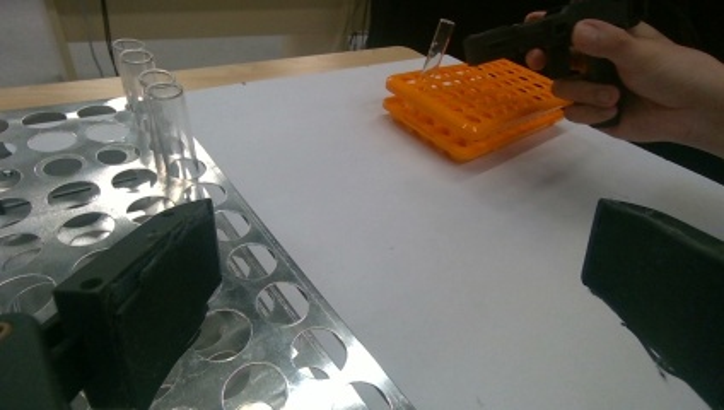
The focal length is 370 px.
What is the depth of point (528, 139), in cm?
45.5
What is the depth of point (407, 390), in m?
0.193
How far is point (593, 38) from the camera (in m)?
0.275
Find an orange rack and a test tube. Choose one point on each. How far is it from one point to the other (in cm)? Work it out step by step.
Orange rack: at (472, 108), depth ≈ 38.5 cm
Test tube: at (175, 156), depth ≈ 18.9 cm
Difference in the image plane ≈ 22.5 cm
Depth difference = 38.5 − 18.9 = 19.6 cm
Distance = √(difference in the image plane² + depth difference²) = √(22.5² + 19.6²) = 29.8 cm
